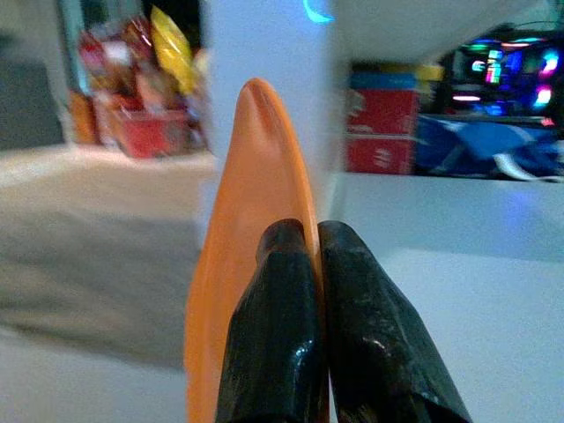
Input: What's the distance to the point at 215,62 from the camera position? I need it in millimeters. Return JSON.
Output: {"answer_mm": 275}
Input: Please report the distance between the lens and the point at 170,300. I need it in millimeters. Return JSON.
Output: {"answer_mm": 354}
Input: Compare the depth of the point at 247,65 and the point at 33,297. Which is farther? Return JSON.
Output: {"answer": "point at 33,297"}
